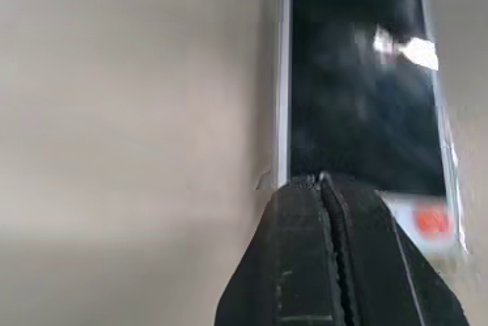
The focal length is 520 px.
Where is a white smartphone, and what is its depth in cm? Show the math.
Position in the image: (363, 117)
Endpoints: (276, 92), (442, 99)
Apparent span = √((442 - 276)² + (99 - 92)²) = 166 px
True span ≈ 5.7 cm
Depth = focal length × true span / apparent span = 520 × 5.7 / 166 = 17.9 cm
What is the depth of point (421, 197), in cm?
15.6
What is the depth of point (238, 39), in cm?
17.9
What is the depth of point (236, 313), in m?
0.06
